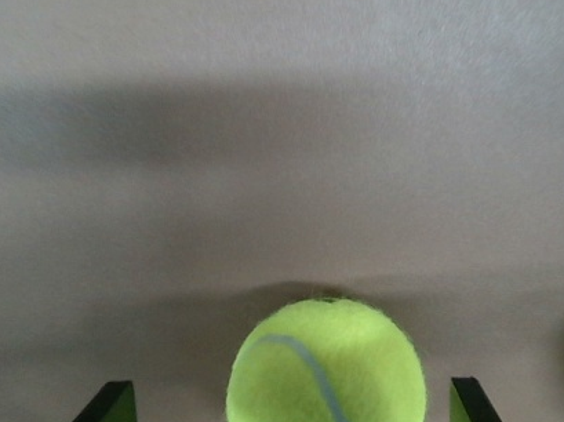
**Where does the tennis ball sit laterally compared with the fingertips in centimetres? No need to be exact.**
1 centimeter to the right

